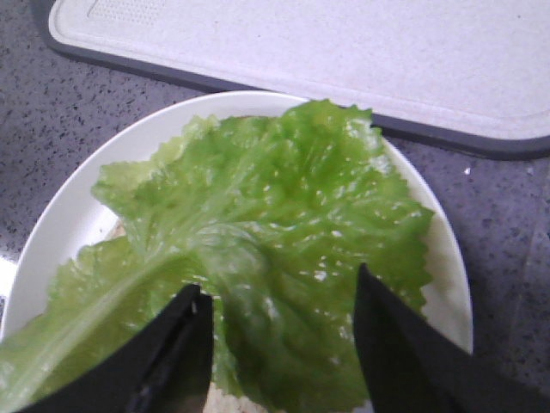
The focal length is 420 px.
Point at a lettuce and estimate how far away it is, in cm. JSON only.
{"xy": [275, 190], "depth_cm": 15.3}
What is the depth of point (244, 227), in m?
0.148
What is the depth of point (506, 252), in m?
0.164
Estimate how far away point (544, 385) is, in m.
0.145
